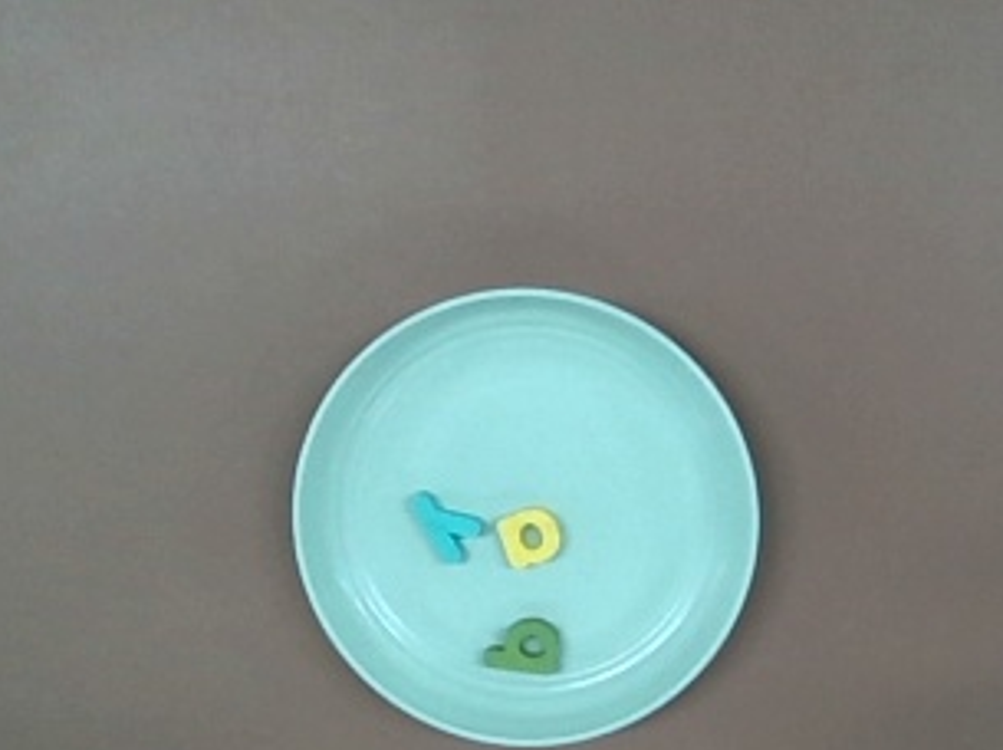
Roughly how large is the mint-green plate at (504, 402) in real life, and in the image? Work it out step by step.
Real span ≈ 19.8 cm
Edges: (294, 518), (758, 518)
Span in pixels = 758 - 294 = 464 px
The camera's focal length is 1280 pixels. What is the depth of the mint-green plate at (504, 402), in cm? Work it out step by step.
Distance from the camera = focal length × real span / span in pixels = 1280 × 19.8 / 464 = 54.6 cm
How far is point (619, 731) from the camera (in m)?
0.582
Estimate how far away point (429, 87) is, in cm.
53.7
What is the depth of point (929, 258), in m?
0.540
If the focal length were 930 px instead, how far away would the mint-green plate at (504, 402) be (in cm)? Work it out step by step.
Distance from the camera = focal length × real span / span in pixels = 930 × 19.8 / 464 = 39.7 cm
